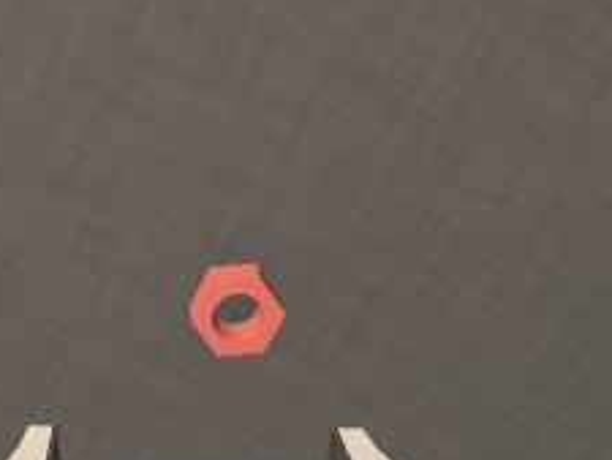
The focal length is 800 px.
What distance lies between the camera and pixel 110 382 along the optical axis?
20.0 centimetres

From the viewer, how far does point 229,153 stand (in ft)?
0.614

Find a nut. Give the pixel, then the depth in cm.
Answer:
[246,330], 19.6 cm

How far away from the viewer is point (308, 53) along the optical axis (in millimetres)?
184

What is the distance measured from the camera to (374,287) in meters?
0.204
